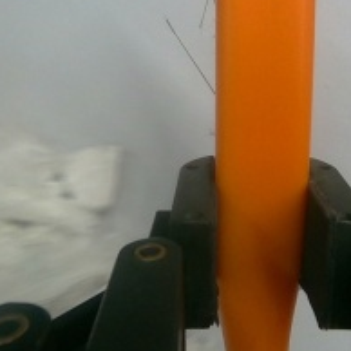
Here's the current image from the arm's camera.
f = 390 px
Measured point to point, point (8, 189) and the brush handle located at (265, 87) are 16.4 centimeters apart.
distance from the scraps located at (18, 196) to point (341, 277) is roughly 17.3 centimeters
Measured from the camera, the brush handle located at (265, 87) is 8.3 centimeters away.
